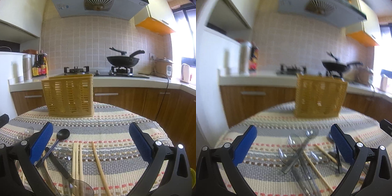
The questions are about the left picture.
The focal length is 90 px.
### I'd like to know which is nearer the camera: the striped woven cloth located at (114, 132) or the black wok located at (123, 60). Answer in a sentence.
The striped woven cloth located at (114, 132) and the black wok located at (123, 60) differ in depth, and the closer of them is the striped woven cloth.

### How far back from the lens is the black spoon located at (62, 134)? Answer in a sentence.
Relative to the camera, the black spoon located at (62, 134) sits at a depth of 0.221 m.

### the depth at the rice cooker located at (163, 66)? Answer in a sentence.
The camera is separated from the rice cooker located at (163, 66) by 0.852 m.

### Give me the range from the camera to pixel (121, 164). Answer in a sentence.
The depth of pixel (121, 164) is 0.153 m.

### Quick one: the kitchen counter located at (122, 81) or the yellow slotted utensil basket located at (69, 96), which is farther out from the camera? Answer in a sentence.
When the yellow slotted utensil basket located at (69, 96) and the kitchen counter located at (122, 81) are compared by camera distance, the farther is the kitchen counter.

